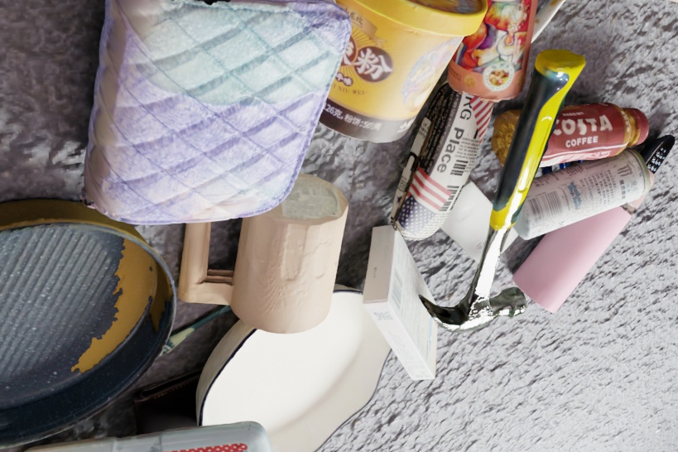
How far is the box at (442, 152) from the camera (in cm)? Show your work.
Edge pixels: (469, 94), (408, 240)
Real size ≈ 14.5 cm
Apparent size = √((469 − 408)² + (240 − 94)²) = 158 px
Focal length ≈ 760 px
Distance from the camera = focal length × real size ÷ apparent size = 760 × 14.5 ÷ 158 = 69.7 cm
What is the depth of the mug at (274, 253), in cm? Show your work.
Edge pixels: (181, 253), (339, 253)
Real size ≈ 12.7 cm
Apparent size = 339 − 181 = 158 px
Distance from the camera = focal length × real size ÷ apparent size = 760 × 12.7 ÷ 158 = 61.1 cm
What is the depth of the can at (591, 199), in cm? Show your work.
Edge pixels: (514, 225), (652, 175)
Real size ≈ 15.5 cm
Apparent size = √((652 − 514)² + (225 − 175)²) = 147 px
Distance from the camera = focal length × real size ÷ apparent size = 760 × 15.5 ÷ 147 = 80.1 cm
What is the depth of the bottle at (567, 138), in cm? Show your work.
Edge pixels: (491, 140), (649, 128)
Real size ≈ 15.7 cm
Apparent size = √((649 − 491)² + (140 − 128)²) = 158 px
Distance from the camera = focal length × real size ÷ apparent size = 760 × 15.7 ÷ 158 = 75.5 cm
